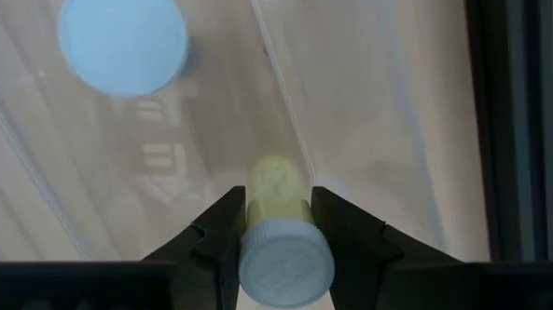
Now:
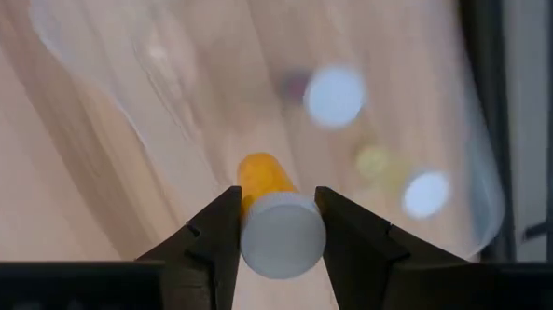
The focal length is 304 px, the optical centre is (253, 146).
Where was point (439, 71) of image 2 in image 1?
[428, 30]
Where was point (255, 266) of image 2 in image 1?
moved
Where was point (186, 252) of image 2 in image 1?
on the gripper
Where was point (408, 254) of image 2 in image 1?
on the gripper
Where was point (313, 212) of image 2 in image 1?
moved
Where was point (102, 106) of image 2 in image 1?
out of view
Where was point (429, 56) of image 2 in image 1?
[411, 5]
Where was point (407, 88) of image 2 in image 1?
[377, 57]
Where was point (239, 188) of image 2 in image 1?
on the gripper
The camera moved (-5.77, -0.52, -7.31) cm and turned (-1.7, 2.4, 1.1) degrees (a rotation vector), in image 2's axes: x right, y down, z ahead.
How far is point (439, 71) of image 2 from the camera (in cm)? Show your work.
In image 1: (428, 30)
Lens distortion: small
Corrected for the turn = (428, 30) rotated by (1.7, -2.4, -1.1) degrees = (411, 19)
Disparity in y = 19 − 71 = -52 px
Pixels from centre = 19 − 146 = -127 px
Depth = (focal length × move down − pixels from centre × move ahead) / disparity = (304 × (-0.52) − (-127) × (-7.31)) / (-52) = (-158.08 − 928.37) / (-52) = -1086.45 / (-52) = 20.9 cm
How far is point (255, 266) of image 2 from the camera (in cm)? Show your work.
In image 1: it moved, so can't triangulate
Estimated depth ≈ 9.0 cm
